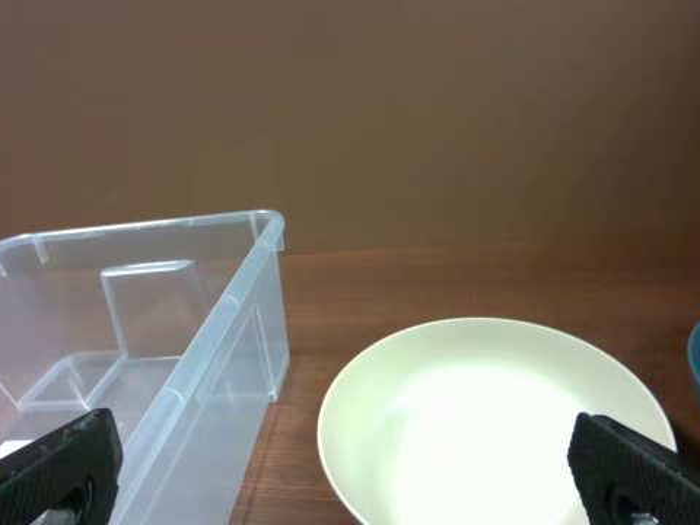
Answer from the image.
Compute the lateral displacement of the bowl @ (454, 403) from the center of the fingertips. Use a full sentence.
Answer: The left/right gap between the gripper fingers and the bowl @ (454, 403) measures 71 mm to the right.
If I wanted my jaws lined up with the container @ (120, 318), how far would I slide sideways? Use a full sentence.
Answer: Measured sideways from the fingers, the position of the container @ (120, 318) is 228 mm to the left.
Question for the scene: gripper goes 500 mm ahead in its facing direction — is the bowl @ (454, 403) still beyond it? (Y/N)
Answer: N
